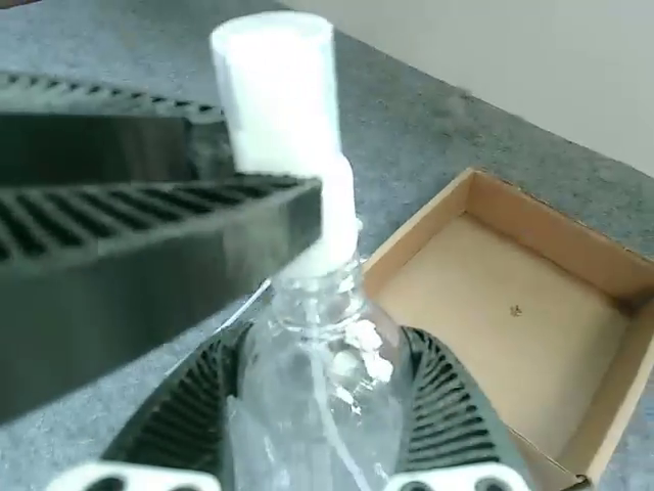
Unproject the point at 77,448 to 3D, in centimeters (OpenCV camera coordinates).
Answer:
(-13.3, 10.3, 23.4)

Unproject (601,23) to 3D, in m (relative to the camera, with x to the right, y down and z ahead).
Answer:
(0.210, -0.178, 0.368)

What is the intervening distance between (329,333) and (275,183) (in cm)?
4.0

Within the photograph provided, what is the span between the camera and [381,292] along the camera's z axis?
11.92 inches

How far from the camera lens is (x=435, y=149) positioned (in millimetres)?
412

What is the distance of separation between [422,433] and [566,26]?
0.409m

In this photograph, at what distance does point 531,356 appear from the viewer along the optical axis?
0.932 ft

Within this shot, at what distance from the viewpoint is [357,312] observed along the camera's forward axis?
10.8 centimetres

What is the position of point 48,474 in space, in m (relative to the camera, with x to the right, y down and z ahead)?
(-0.142, 0.112, 0.225)

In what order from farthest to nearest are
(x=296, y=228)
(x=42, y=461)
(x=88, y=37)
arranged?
(x=88, y=37) > (x=42, y=461) > (x=296, y=228)

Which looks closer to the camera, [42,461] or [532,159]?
[42,461]

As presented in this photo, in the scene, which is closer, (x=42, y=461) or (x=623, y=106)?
(x=42, y=461)

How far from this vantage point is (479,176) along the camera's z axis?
0.335 metres

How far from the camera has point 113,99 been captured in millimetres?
89

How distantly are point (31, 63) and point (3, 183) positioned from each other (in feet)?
1.558

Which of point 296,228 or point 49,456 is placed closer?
point 296,228

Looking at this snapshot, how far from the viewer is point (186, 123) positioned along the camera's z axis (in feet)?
0.288

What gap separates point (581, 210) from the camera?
14.72 inches

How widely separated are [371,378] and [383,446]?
0.054ft

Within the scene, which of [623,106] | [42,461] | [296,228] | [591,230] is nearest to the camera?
[296,228]

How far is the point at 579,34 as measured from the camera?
383mm

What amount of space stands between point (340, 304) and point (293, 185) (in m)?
0.032
